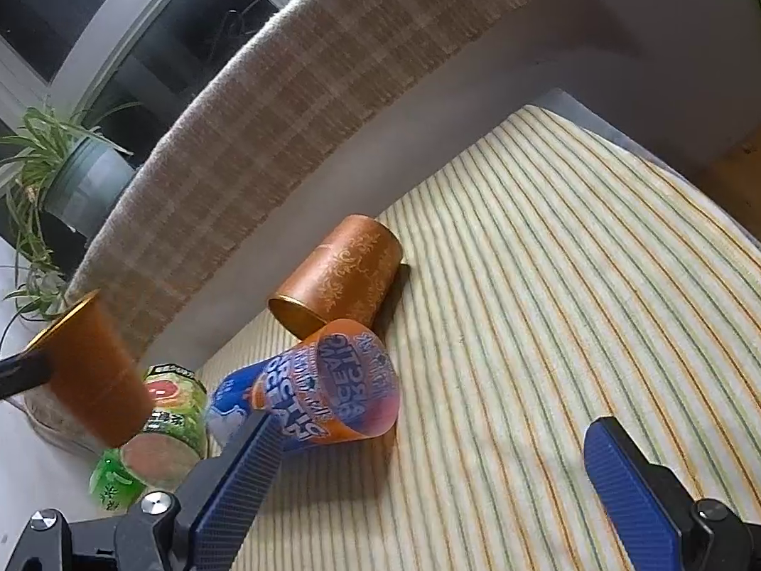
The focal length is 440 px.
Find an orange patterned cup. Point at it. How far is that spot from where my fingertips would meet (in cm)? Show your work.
Where the fingertips would meet: at (431, 414), depth: about 12.9 cm
Orange patterned cup: at (344, 279), depth: about 27.2 cm
Forward = object depth - fingertip depth = 27.2 - 12.9 = 14.3 cm
Right of the fingertips: about -5.4 cm
Down from the fingertips: about -4.6 cm
Distance = sqrt(forward^2 + right^2 + down^2) = sqrt(14.3^2 + (-5.4)^2 + (-4.6)^2) = 16.0 cm
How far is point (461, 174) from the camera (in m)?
0.35
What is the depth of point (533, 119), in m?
0.33
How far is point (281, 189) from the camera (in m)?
0.40
